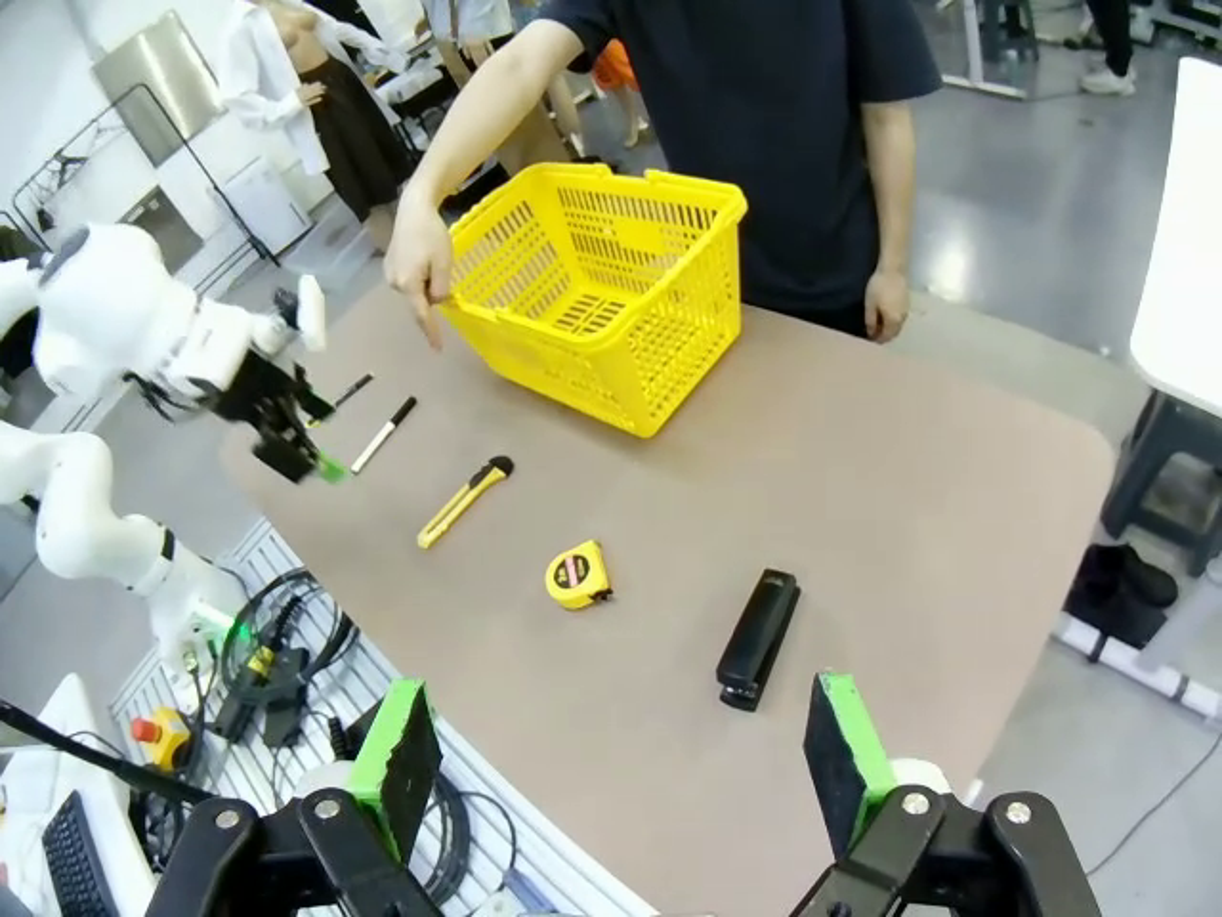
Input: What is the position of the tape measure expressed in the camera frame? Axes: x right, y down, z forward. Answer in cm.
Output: (-3.1, 10.1, 65.7)
